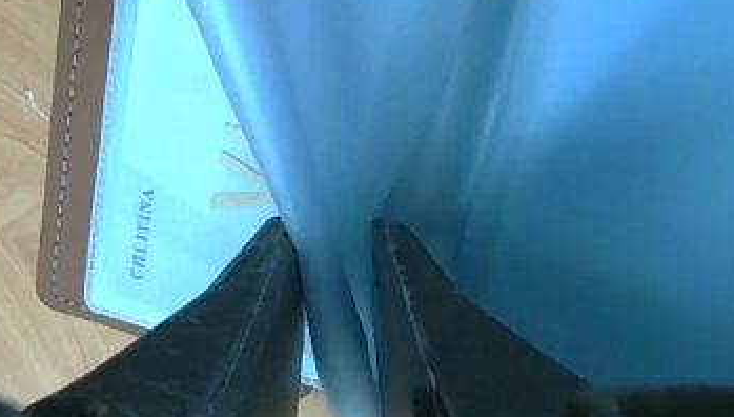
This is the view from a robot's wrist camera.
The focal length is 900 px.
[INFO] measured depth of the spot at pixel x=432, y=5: 0.132 meters
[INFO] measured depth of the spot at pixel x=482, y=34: 0.130 meters
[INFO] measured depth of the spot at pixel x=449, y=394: 0.079 meters
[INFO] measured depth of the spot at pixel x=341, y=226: 0.135 meters
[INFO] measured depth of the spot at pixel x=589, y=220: 0.130 meters
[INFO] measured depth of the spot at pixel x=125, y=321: 0.175 meters
